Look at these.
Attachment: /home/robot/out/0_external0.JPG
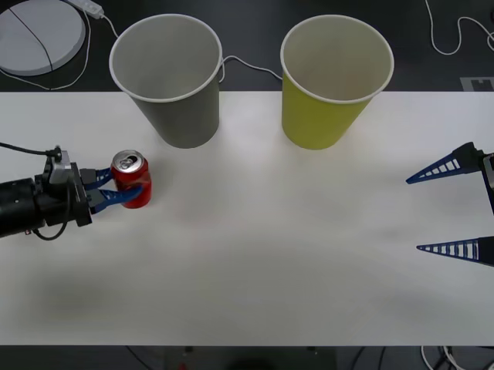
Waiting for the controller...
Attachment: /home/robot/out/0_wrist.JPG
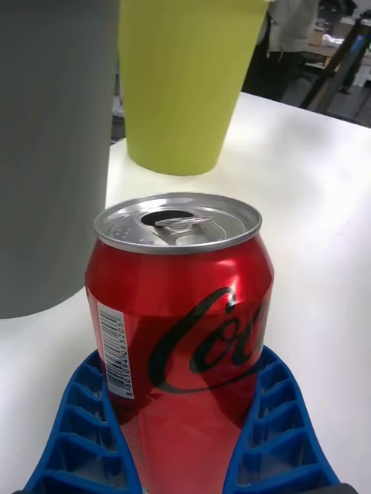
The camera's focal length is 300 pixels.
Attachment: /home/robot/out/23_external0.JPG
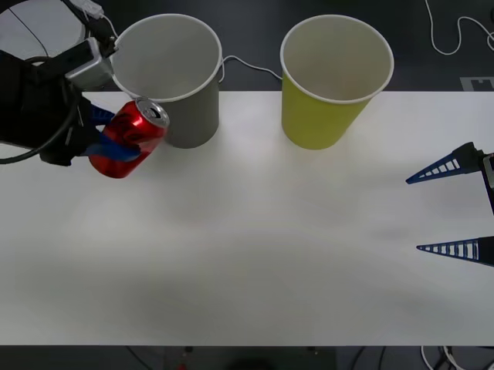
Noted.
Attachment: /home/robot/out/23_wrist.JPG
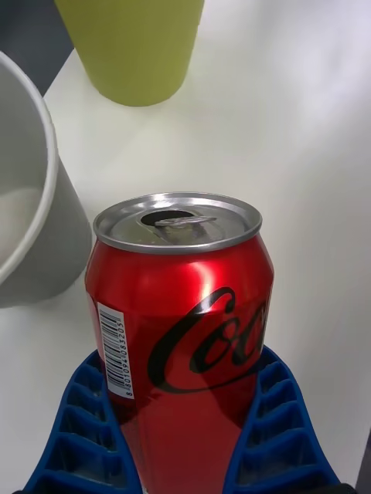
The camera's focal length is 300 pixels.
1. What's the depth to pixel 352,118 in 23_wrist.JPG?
about 49 cm
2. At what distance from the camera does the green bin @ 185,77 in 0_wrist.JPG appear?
about 37 cm
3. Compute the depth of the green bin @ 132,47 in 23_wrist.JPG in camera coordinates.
about 33 cm
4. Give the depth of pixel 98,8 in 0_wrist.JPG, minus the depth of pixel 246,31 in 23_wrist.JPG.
-35 cm
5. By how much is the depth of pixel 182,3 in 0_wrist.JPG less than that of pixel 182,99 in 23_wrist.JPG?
16 cm
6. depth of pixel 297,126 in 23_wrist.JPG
about 48 cm
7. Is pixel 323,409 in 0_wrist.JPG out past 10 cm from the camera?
yep
